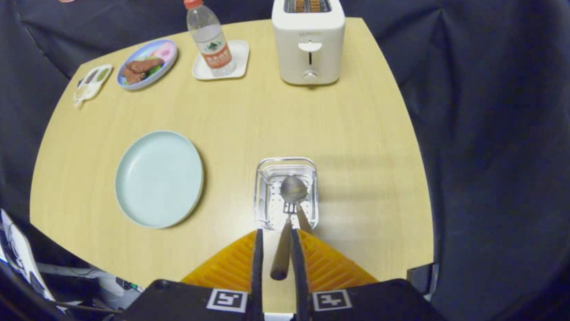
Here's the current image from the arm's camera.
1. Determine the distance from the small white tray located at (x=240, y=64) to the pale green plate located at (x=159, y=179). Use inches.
~13.5 inches
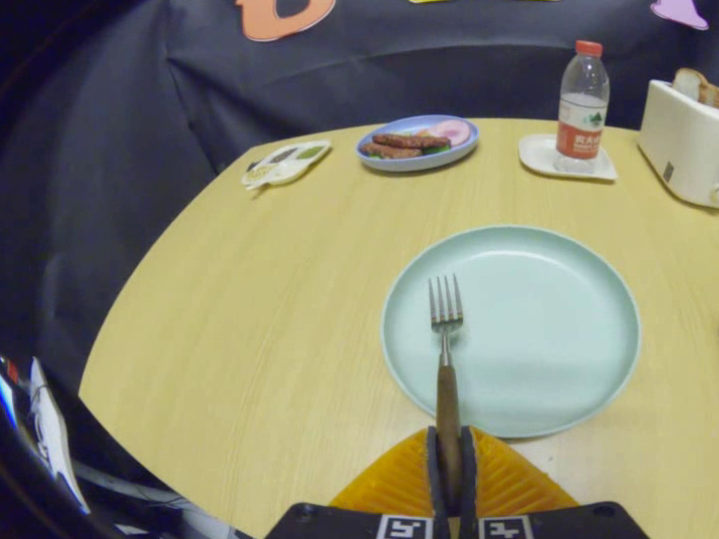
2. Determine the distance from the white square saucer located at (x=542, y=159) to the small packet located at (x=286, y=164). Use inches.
~18.1 inches
